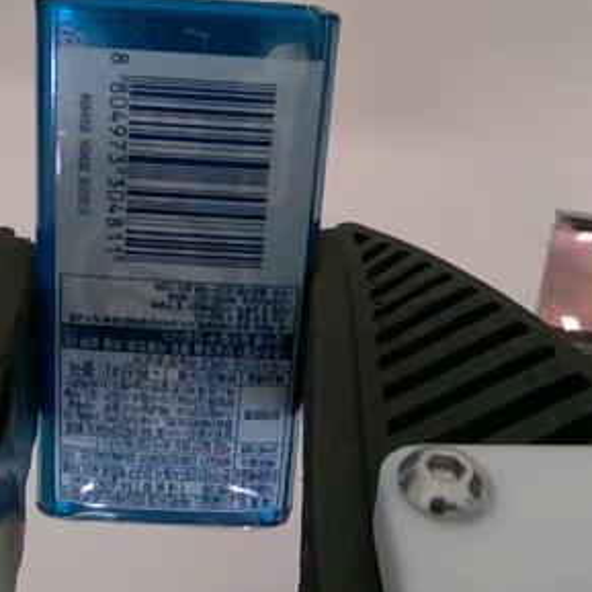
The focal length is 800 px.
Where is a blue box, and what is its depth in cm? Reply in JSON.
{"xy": [185, 373], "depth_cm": 11.7}
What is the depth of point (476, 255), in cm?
24.3
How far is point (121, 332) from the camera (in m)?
0.115
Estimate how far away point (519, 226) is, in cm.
24.4
